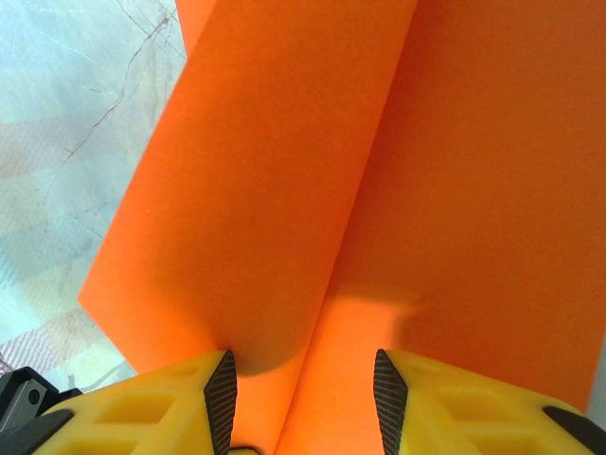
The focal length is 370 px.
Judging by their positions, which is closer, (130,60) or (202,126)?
(202,126)

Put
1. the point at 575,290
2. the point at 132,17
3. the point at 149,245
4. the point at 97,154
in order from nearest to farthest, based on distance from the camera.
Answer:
1. the point at 575,290
2. the point at 149,245
3. the point at 132,17
4. the point at 97,154

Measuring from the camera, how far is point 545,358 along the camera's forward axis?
0.222 ft

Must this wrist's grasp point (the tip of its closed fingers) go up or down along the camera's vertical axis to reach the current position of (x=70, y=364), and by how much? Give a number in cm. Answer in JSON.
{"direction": "down", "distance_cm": 8.4}

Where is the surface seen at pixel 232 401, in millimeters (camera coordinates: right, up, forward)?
(-17, -43, 93)

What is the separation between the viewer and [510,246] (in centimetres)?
6.5

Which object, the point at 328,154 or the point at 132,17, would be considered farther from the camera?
the point at 132,17

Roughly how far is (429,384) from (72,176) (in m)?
0.179

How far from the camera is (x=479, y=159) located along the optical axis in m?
0.063

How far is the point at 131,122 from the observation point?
131 mm

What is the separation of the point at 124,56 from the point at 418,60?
0.100m

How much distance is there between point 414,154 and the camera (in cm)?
6.8

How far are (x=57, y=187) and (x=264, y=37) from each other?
0.178 meters

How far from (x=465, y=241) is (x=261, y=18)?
0.175 feet

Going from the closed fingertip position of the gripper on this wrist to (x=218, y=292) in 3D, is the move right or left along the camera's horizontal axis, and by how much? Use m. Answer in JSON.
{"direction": "left", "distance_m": 0.020}

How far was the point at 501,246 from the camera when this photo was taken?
0.216ft

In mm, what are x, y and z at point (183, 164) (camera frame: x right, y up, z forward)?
(-24, 13, 76)

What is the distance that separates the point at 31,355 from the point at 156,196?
0.468 meters

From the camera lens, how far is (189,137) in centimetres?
7.4

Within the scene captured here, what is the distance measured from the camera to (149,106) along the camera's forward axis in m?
0.121

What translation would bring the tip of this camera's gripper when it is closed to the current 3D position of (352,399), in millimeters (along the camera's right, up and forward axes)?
(13, -9, 3)

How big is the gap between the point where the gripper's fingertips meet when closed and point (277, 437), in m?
0.040

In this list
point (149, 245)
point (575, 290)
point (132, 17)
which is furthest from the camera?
point (132, 17)

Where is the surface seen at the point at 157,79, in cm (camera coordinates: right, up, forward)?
(-4.3, 4.6, 11.4)

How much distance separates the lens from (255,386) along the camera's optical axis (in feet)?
0.317

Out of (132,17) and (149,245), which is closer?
(149,245)

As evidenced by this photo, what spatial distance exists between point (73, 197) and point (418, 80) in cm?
18.2
